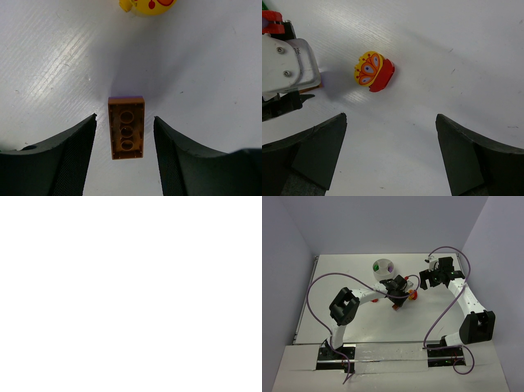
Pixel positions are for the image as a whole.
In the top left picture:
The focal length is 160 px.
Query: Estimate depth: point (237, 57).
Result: around 0.160 m
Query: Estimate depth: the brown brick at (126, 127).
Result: around 0.147 m
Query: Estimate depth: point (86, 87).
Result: around 0.160 m
